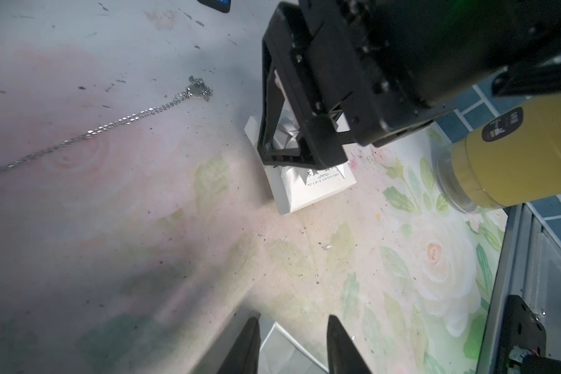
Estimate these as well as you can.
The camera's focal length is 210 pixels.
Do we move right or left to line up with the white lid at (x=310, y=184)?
Right
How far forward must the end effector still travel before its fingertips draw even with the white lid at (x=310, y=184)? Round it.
0.09 m
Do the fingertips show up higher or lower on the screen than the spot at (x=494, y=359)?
Higher
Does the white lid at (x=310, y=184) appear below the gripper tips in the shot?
No
